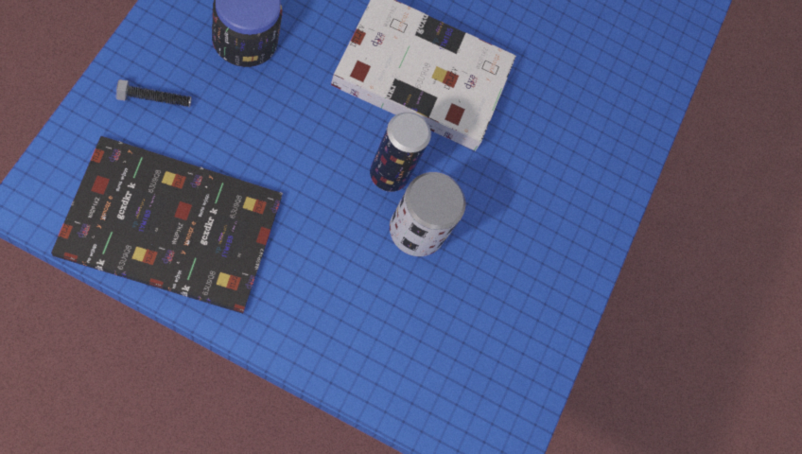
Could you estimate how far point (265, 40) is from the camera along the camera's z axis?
1.22m

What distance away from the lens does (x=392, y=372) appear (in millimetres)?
1176

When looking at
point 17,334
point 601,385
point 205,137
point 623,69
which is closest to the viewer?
point 205,137

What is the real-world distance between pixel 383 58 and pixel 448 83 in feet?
0.31

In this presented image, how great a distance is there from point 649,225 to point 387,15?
998 mm

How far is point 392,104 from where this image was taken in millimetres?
1279

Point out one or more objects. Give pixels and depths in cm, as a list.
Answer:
- bolt (150, 95): 121.9 cm
- book (424, 70): 129.7 cm

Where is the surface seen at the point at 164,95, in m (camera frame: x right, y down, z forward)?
(-0.301, -0.168, 1.223)

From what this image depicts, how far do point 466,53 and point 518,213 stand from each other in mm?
232

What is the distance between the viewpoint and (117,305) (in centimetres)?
180.6

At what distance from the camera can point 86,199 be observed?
1.16 m

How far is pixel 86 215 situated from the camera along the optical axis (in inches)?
45.39

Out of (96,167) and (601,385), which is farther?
(601,385)

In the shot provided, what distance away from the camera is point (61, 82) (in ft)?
6.35

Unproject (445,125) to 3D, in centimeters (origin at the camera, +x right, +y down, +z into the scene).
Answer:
(6.0, -13.5, 127.6)

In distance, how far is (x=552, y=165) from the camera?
1320 millimetres

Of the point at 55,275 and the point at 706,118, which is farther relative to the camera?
the point at 706,118

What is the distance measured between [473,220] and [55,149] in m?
0.54
